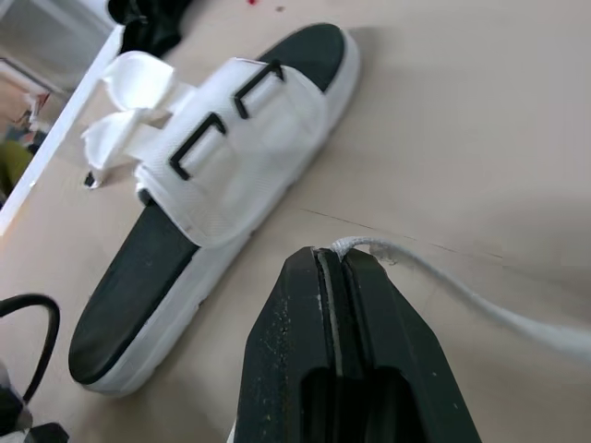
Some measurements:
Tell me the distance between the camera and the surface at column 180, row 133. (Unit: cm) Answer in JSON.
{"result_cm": 18.2}
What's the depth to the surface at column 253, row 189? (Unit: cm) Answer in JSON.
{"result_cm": 18.4}
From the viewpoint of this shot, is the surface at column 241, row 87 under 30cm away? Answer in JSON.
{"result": true}
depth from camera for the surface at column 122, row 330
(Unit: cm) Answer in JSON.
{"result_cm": 19.4}
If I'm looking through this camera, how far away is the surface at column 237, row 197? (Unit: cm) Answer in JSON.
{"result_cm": 18.2}
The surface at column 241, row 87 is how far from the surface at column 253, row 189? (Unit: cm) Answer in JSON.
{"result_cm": 5.0}
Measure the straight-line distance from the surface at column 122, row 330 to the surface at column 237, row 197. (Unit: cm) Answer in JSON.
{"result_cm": 9.7}
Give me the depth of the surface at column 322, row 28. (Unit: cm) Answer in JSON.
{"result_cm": 21.5}
